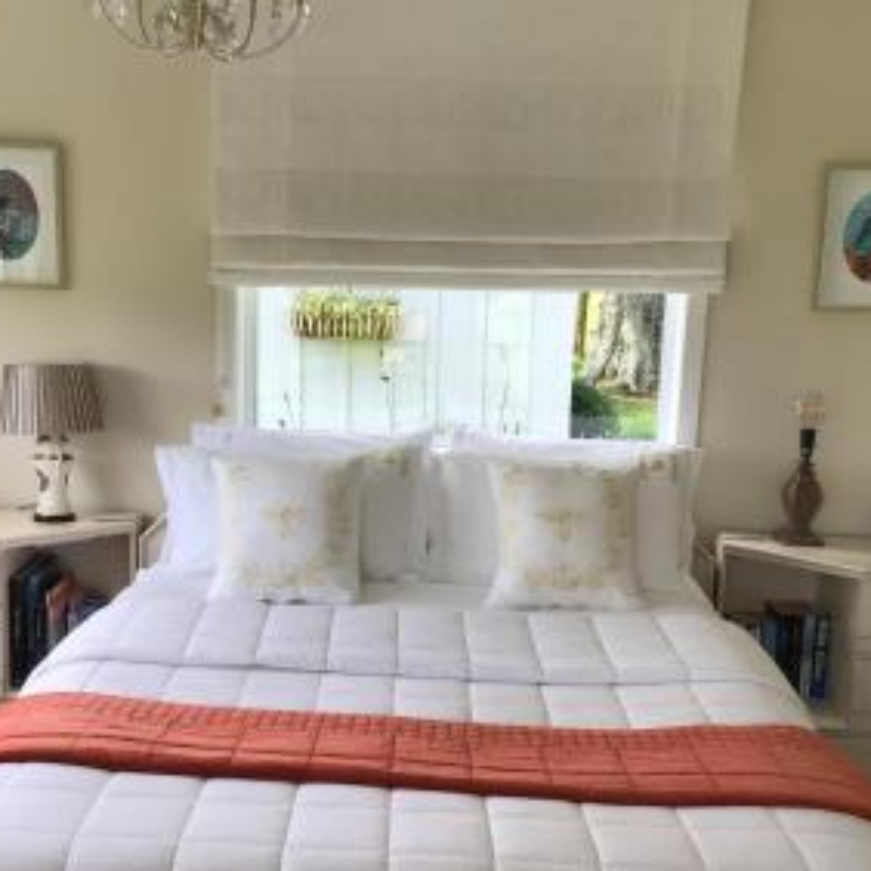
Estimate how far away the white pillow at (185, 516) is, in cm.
358.6
